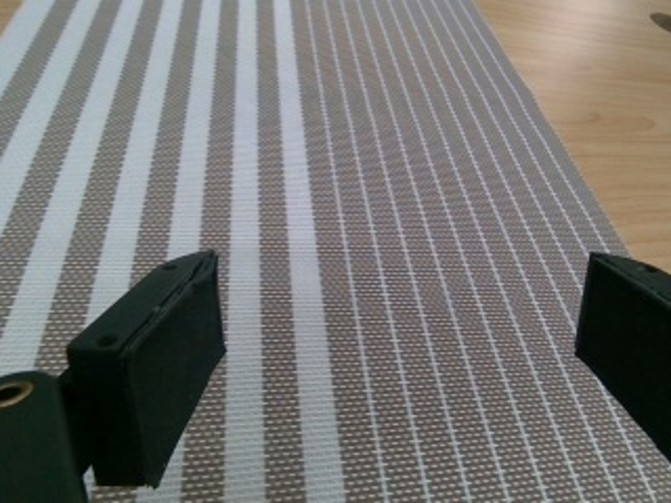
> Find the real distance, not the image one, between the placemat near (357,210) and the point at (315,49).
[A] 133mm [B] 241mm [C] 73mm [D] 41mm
[A]
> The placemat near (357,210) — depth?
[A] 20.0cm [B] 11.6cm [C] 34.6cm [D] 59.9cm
[A]
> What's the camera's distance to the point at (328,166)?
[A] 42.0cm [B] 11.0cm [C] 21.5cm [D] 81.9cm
[C]
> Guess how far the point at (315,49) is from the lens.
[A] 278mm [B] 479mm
[A]
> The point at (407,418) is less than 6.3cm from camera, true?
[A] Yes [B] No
[B]
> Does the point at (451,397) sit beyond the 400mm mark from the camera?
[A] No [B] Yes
[A]
